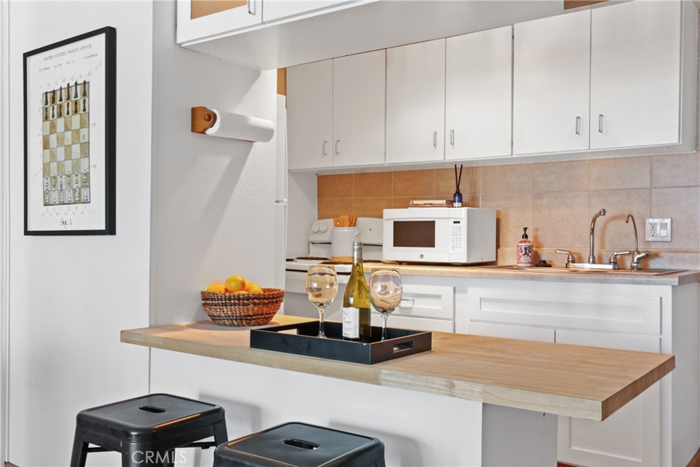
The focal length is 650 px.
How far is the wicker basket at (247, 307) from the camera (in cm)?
201.6
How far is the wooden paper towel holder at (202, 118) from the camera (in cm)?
214.8
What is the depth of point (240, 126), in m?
2.236
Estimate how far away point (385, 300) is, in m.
1.555
